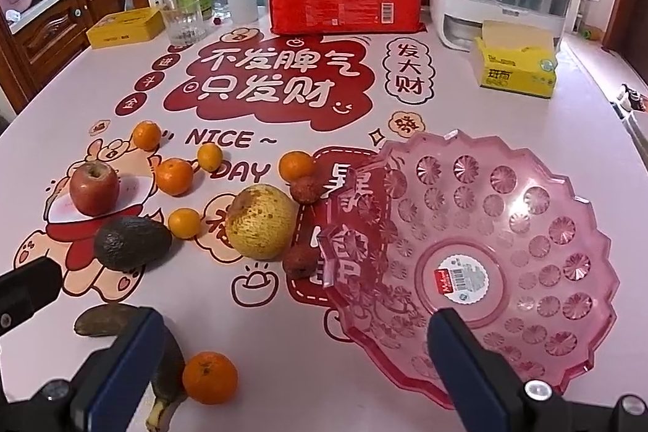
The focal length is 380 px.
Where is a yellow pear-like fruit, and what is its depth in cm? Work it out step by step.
Position in the image: (262, 216)
Edges: (248, 256), (272, 186)
Size in pixels = sqrt((272 - 248)^2 + (256 - 186)^2) = 74 px
Real size: about 6.8 cm
Distance from the camera = focal length * real size / size in pixels = 380 * 6.8 / 74 = 34.9 cm
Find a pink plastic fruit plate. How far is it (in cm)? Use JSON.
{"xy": [461, 221], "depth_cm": 36.2}
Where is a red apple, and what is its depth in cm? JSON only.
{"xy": [94, 188], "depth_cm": 38.6}
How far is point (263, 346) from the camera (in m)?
0.311
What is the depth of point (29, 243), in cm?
40.1
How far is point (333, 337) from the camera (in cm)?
31.2
